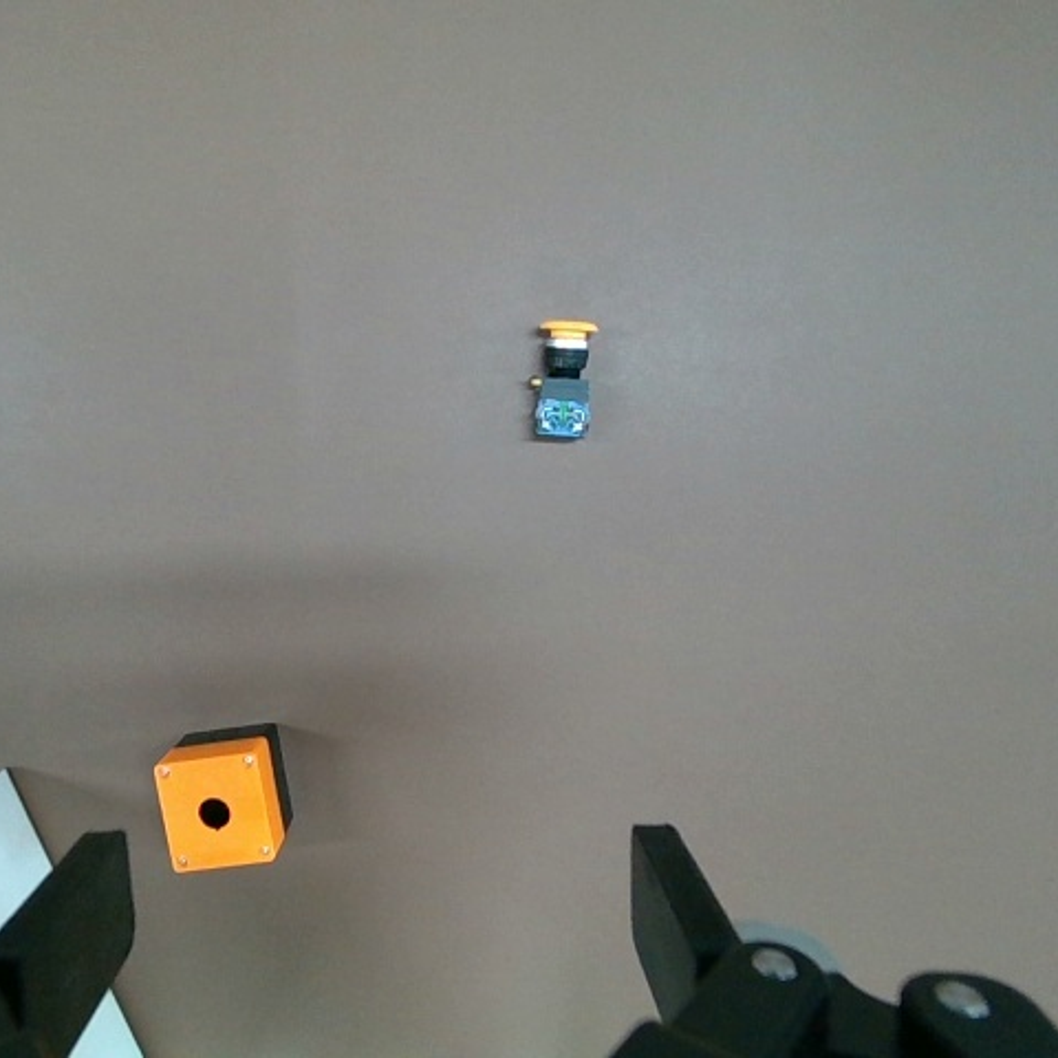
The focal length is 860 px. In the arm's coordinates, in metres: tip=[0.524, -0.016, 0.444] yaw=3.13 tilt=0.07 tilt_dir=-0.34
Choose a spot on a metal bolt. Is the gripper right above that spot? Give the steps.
Metal bolt: pixel (953, 992)
Spot straight below the gripper: (459, 557)
Offset right in the image ≈ 0.074 m
Offset up in the image ≈ 0.012 m, after correcting for the viewing angle (in raw pixels, the point is below the landing spot)
Image right, in the arm's axes = (cos(yaw), sin(yaw)) = (cos(3.13), sin(3.13)) = (-1.000, 0.012)
Image up, in the arm's axes = (-sin(yaw), cos(yaw)) = (-0.012, -1.000)
Move = offset right × image right + offset up × image up = 0.074 × (-1.000, 0.012) + 0.012 × (-0.012, -1.000) = (-0.074, -0.011) m
Target = tip + move = (0.524, -0.016) + (-0.074, -0.011) = (0.450, -0.027) m
Distance to move = √((-0.074)² + (-0.011)²) = 0.075 m
Lined up (within 0.02 m)? 0.075 ≥ 0.02, so no
